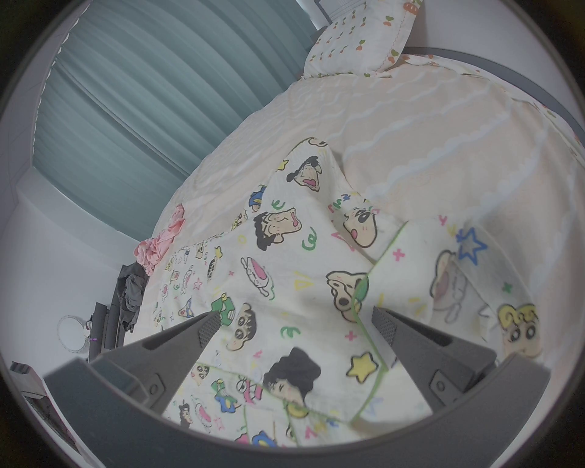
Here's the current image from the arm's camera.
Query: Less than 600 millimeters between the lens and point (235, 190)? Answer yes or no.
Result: Yes.
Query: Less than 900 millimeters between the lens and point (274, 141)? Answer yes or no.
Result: Yes.
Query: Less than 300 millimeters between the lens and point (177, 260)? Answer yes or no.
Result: No.
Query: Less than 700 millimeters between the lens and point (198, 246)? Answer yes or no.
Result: Yes.
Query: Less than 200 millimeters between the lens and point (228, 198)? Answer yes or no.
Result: No.
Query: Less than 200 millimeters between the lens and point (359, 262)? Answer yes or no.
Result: Yes.
